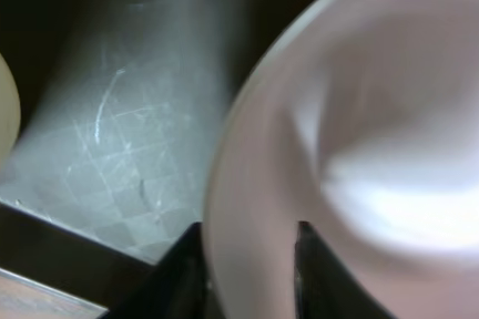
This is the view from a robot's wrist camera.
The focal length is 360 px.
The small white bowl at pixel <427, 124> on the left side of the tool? No.
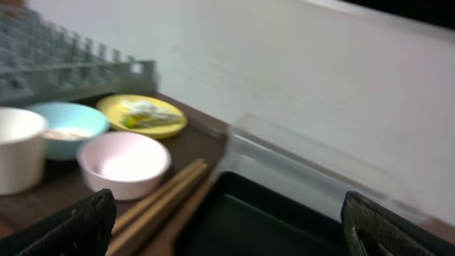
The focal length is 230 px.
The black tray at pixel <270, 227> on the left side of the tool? No.
